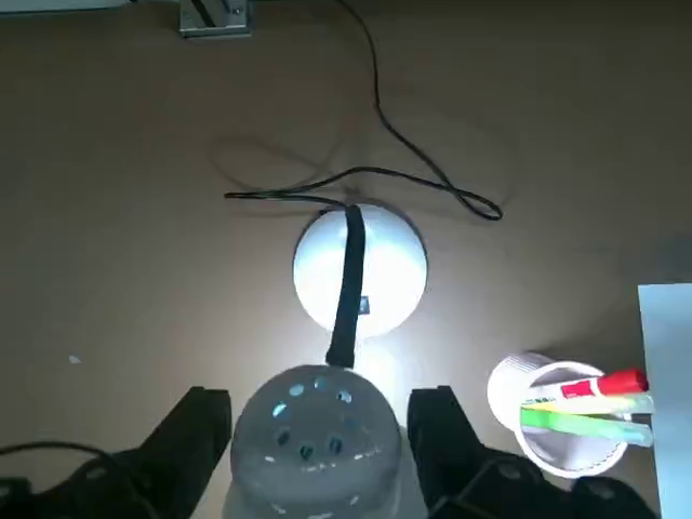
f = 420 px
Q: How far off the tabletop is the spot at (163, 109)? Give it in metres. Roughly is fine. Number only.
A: 0.00
